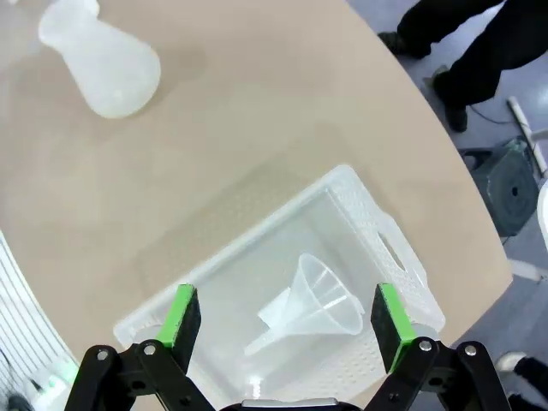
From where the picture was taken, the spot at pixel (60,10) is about 17.6 cm away.
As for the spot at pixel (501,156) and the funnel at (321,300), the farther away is the spot at pixel (501,156).
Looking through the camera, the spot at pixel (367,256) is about 36.1 cm away.
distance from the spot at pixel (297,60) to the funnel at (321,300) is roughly 29.6 cm
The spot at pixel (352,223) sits 35.9 cm from the camera.
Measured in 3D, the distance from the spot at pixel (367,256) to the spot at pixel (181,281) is 21.9 cm.
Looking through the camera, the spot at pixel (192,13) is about 34.5 cm away.
